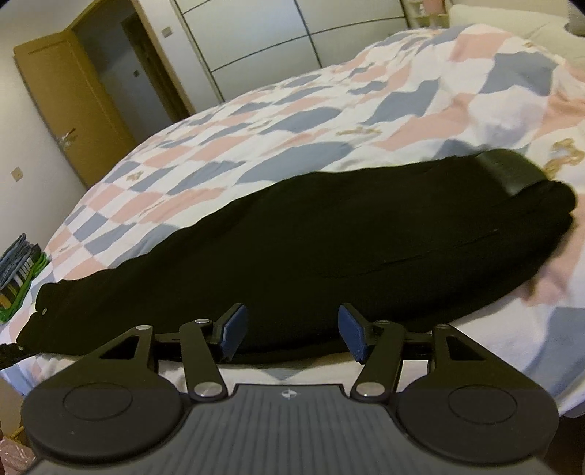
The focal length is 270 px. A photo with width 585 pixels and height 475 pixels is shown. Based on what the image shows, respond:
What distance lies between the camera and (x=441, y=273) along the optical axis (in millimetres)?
174

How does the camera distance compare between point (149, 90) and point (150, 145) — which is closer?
point (150, 145)

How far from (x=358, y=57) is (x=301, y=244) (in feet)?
3.515

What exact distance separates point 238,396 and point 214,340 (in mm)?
40

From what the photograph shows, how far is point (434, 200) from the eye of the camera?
0.222 metres

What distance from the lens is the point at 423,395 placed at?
4.9 centimetres

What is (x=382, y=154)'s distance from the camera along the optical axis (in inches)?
14.07

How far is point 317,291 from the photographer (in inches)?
8.25

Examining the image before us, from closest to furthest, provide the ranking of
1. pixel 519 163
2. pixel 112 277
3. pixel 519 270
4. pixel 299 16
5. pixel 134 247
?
pixel 519 270
pixel 519 163
pixel 112 277
pixel 134 247
pixel 299 16

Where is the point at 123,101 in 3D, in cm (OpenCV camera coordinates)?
(-224.7, -198.3, 276.9)

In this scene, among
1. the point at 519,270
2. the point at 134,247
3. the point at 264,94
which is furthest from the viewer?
the point at 264,94

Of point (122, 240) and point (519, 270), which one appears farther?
point (122, 240)

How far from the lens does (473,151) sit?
0.280m

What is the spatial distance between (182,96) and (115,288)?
2.248m

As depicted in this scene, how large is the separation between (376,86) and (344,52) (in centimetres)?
151.4

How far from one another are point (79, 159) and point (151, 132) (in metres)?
1.690

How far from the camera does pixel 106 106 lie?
1.897 metres

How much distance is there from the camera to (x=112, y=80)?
8.345 feet

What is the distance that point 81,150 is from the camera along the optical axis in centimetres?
167.6

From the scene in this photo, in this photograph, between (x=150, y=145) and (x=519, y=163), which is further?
(x=150, y=145)

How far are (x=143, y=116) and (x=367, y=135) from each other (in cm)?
366.8

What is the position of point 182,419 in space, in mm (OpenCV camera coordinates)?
(-23, 36, 46)

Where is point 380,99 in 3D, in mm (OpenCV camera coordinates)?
(195, -326, 508)
